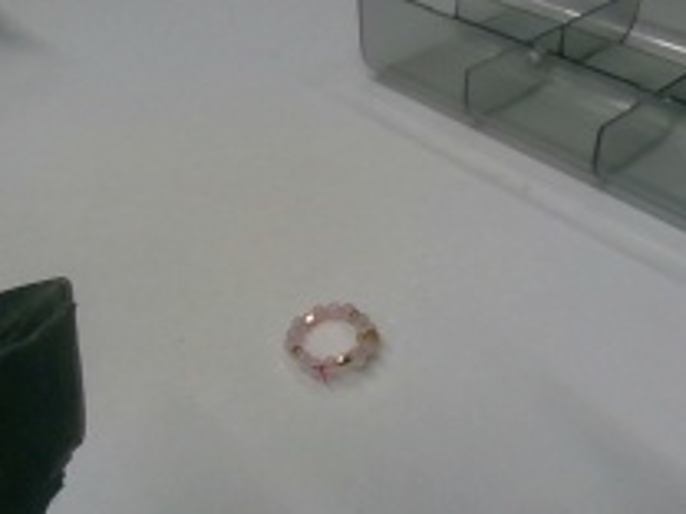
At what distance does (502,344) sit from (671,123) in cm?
8.4

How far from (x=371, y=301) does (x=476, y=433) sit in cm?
5.4

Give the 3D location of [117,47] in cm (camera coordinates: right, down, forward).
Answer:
(-11.3, -10.5, 36.2)

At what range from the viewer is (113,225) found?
0.824 ft

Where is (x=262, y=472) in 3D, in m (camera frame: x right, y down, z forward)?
(-0.019, 0.052, 0.173)

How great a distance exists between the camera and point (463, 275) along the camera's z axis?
223 mm

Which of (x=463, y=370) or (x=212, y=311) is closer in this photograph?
(x=463, y=370)

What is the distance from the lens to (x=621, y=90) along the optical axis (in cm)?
22.0

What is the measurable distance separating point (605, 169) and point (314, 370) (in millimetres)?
125

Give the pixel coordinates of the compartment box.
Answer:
(661,70)

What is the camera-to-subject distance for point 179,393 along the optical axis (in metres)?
0.193

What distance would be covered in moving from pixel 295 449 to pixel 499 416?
0.172ft

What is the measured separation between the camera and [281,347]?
20.4 centimetres

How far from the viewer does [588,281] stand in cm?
21.8

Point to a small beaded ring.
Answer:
(331, 341)

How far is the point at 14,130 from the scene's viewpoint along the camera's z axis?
0.304 metres

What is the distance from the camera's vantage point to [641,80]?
30.2 cm

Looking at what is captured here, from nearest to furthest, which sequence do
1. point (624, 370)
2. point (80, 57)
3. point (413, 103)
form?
1. point (624, 370)
2. point (413, 103)
3. point (80, 57)

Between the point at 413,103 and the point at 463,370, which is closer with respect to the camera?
the point at 463,370
